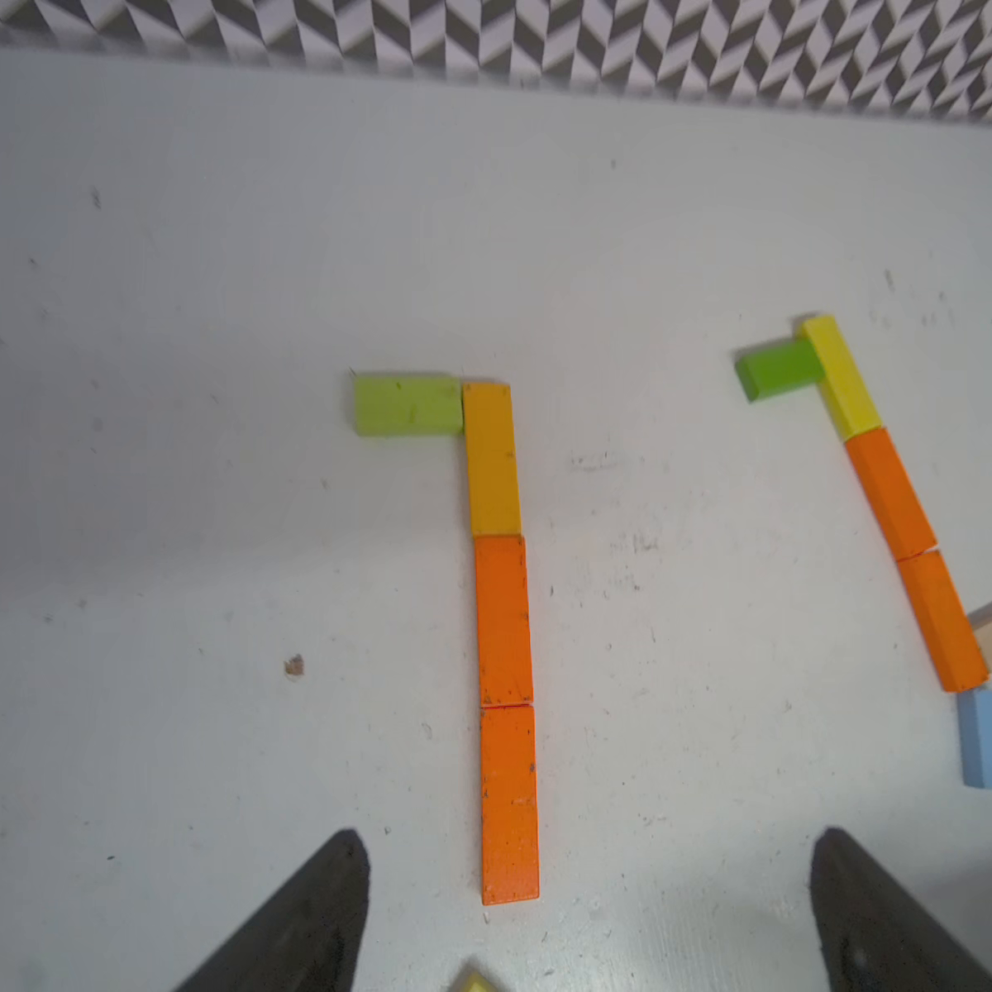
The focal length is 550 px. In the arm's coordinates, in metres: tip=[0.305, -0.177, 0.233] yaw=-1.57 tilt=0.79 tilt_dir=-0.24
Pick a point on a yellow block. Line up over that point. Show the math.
Yellow block: at (851, 407)
Where the gripper would land: (464, 746)
Gap right in the picture ≈ 0.259 m
Gap up in the picture ≈ 0.211 m
Picture right, in the arm's axes = (cos(yaw), sin(yaw)) = (cos(-1.57), sin(-1.57)) = (0.001, -1.000)
Picture up, in the arm's axes = (-sin(yaw), cos(yaw)) = (1.000, 0.001)
Move = gap right · picture right + gap up · picture up = 0.259 · (0.001, -1.000) + 0.211 · (1.000, 0.001) = (0.211, -0.259) m
Target = tip + move = (0.305, -0.177) + (0.211, -0.259) = (0.516, -0.436) m
Distance to move = √(0.211² + (-0.259)²) = 0.334 m
Lined up before the move (within 0.02 m)? 0.334 ≥ 0.02, so no
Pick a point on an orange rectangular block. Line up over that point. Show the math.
Orange rectangular block: at (911, 539)
Where the gripper would land: (464, 746)
Gap right in the picture ≈ 0.294 m
Gap up in the picture ≈ 0.123 m
Picture right, in the arm's axes = (cos(yaw), sin(yaw)) = (cos(-1.57), sin(-1.57)) = (0.001, -1.000)
Picture up, in the arm's axes = (-sin(yaw), cos(yaw)) = (1.000, 0.001)
Move = gap right · picture right + gap up · picture up = 0.294 · (0.001, -1.000) + 0.123 · (1.000, 0.001) = (0.123, -0.294) m
Target = tip + move = (0.305, -0.177) + (0.123, -0.294) = (0.428, -0.471) m
Distance to move = √(0.123² + (-0.294)²) = 0.319 m
Lined up before the move (within 0.02 m)? 0.319 ≥ 0.02, so no
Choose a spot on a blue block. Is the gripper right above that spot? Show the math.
Blue block: at (983, 704)
Where the gripper would land: (464, 746)
Gap right in the picture ≈ 0.334 m
Gap up in the picture ≈ 0.022 m
Picture right, in the arm's axes = (cos(yaw), sin(yaw)) = (cos(-1.57), sin(-1.57)) = (0.001, -1.000)
Picture up, in the arm's axes = (-sin(yaw), cos(yaw)) = (1.000, 0.001)
Move = gap right · picture right + gap up · picture up = 0.334 · (0.001, -1.000) + 0.022 · (1.000, 0.001) = (0.022, -0.334) m
Target = tip + move = (0.305, -0.177) + (0.022, -0.334) = (0.327, -0.511) m
Distance to move = √(0.022² + (-0.334)²) = 0.335 m
Lined up (within 0.02 m)? 0.335 ≥ 0.02, so no
